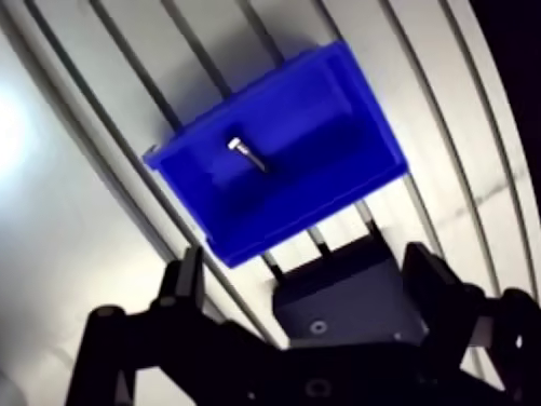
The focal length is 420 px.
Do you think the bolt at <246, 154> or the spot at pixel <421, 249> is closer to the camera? The spot at pixel <421, 249>
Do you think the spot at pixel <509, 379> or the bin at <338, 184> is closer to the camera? The spot at pixel <509, 379>
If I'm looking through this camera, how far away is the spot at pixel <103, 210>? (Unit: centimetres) 35.1 cm
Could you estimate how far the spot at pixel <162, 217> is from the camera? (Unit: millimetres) 368 mm
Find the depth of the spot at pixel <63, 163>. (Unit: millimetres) 331 mm
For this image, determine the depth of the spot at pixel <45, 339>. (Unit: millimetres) 414 mm
